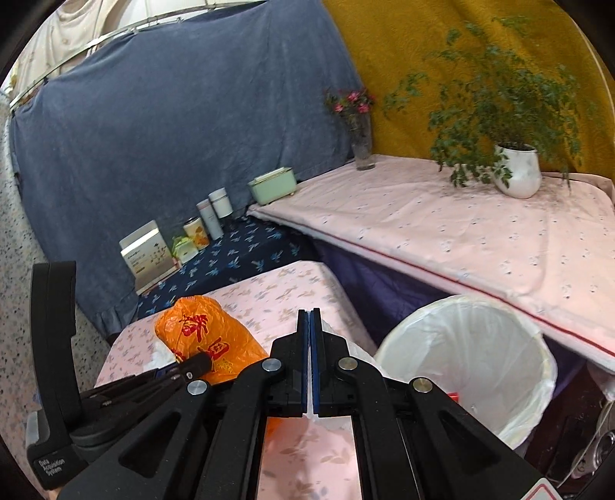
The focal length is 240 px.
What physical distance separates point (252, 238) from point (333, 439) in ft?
2.646

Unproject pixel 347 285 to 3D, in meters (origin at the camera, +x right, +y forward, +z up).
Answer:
(0.147, 0.917, -0.104)

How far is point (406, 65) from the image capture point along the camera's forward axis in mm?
656

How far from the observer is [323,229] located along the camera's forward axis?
0.627 m

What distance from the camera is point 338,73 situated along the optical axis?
902mm

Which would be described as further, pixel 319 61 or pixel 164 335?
pixel 319 61

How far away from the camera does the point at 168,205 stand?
920mm

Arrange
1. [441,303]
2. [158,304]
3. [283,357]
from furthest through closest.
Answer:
1. [158,304]
2. [441,303]
3. [283,357]

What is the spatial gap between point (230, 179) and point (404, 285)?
87.5 centimetres

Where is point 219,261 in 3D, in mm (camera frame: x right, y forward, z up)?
(-327, 827, -11)

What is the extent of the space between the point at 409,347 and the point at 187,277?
773mm

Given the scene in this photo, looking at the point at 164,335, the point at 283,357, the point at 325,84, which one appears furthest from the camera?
the point at 325,84

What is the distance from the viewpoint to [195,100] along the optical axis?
2.598 ft

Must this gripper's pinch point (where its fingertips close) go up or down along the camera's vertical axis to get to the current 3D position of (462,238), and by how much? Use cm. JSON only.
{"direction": "up", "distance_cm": 7.6}

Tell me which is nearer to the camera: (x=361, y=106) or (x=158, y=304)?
(x=158, y=304)

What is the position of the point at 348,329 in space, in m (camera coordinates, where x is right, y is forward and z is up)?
(0.065, 0.381, -0.118)

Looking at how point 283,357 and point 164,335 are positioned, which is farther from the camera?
point 164,335

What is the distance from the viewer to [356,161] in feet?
3.602

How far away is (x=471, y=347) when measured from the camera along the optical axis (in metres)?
0.324

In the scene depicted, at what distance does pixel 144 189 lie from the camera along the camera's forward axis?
2.704 feet

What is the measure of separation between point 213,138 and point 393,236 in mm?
896

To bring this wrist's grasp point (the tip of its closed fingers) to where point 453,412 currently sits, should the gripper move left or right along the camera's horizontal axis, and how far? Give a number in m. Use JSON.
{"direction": "right", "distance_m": 0.042}

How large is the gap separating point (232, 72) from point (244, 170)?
0.503 metres

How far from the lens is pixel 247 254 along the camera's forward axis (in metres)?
0.815

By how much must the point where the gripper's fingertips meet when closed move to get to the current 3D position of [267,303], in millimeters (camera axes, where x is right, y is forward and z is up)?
(-89, 356, -56)

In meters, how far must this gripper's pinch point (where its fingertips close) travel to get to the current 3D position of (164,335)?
0.142

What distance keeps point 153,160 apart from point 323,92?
882 mm
